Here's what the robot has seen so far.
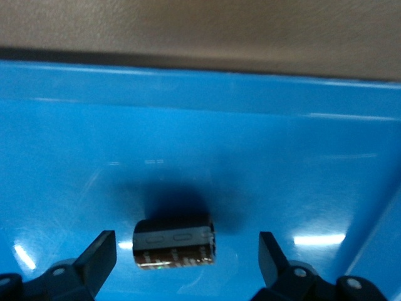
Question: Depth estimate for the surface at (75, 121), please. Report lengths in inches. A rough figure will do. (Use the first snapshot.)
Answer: 5

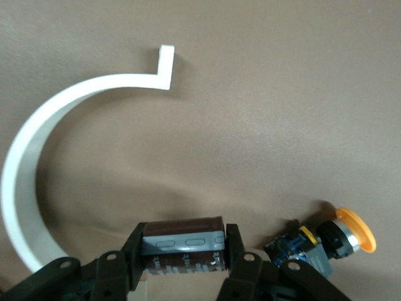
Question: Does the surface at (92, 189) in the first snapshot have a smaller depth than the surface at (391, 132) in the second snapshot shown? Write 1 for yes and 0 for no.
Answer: 1

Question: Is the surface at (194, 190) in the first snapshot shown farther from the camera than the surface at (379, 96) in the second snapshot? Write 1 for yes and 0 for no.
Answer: 0

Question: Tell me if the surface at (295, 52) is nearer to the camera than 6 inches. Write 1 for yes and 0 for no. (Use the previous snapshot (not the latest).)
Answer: 1

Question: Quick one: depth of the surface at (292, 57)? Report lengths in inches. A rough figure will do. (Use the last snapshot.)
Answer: 7

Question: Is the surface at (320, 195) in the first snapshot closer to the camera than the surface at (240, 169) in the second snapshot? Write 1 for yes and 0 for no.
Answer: 1

